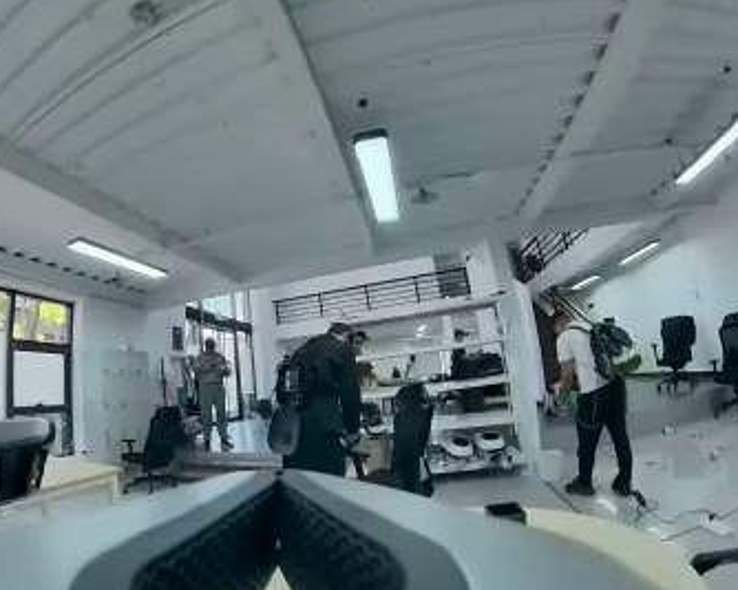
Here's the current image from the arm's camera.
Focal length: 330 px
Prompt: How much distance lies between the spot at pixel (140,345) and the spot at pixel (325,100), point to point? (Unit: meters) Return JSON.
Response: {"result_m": 4.55}

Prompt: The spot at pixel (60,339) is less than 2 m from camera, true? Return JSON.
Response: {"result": false}

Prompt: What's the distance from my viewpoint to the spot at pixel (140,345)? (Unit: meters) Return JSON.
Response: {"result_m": 4.33}

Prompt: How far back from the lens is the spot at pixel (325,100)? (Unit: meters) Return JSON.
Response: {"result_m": 1.89}

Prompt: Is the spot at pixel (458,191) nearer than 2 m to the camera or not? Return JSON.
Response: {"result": false}

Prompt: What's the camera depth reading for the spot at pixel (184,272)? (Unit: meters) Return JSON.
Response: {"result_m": 4.02}

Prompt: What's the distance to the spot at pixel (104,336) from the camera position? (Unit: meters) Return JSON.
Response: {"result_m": 3.70}

